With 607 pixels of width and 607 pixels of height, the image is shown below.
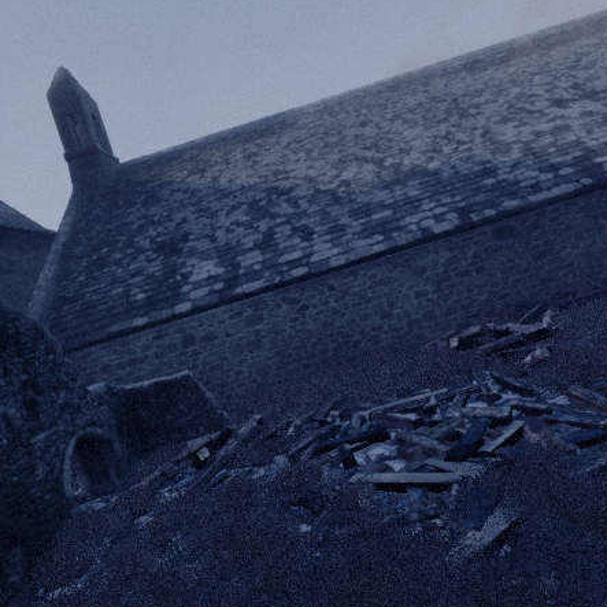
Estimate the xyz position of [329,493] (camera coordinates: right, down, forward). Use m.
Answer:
(0.30, 2.25, 5.16)

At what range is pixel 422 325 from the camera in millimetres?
11120

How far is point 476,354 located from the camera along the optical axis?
8535 mm

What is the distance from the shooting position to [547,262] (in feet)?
36.2

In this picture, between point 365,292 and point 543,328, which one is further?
point 365,292

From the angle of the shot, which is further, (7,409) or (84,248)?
(84,248)

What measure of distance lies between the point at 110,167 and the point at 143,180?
6.72ft

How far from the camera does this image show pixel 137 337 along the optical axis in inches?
438

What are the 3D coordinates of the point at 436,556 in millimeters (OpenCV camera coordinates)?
(1036, 1980, 3424)

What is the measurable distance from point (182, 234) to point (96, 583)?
10.0 m

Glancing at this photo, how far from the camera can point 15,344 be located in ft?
20.7

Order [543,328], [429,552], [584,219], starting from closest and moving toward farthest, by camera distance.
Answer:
[429,552], [543,328], [584,219]

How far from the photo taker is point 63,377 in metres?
7.11

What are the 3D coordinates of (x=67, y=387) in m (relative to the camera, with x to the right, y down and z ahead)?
(-3.88, 1.37, 7.13)

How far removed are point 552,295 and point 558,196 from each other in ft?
7.89

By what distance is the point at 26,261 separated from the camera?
1567cm

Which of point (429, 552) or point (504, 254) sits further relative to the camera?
point (504, 254)

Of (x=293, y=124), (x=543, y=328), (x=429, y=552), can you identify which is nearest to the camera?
(x=429, y=552)

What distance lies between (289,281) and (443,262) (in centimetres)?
386

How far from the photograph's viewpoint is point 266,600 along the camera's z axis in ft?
12.0

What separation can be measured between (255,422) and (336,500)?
3.29 m

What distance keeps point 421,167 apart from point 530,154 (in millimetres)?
2861

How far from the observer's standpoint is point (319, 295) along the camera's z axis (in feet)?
36.3
